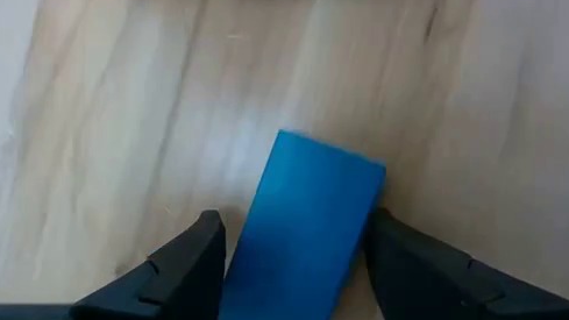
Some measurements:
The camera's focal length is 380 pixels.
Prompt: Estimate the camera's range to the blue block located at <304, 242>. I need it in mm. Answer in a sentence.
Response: From the lens, the blue block located at <304, 242> is about 94 millimetres away.

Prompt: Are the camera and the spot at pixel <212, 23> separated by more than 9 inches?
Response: no

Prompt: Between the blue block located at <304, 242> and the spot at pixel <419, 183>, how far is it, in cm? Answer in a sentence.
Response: The distance from the spot at pixel <419, 183> to the blue block located at <304, 242> is 3.5 centimetres.

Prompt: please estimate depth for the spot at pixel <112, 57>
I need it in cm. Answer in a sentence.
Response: The camera sees the spot at pixel <112, 57> at a depth of 10.7 centimetres.

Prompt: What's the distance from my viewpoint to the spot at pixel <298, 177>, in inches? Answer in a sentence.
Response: The camera sees the spot at pixel <298, 177> at a depth of 3.7 inches.

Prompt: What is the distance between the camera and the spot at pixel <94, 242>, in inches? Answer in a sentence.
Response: From where the picture was taken, the spot at pixel <94, 242> is about 4.3 inches away.

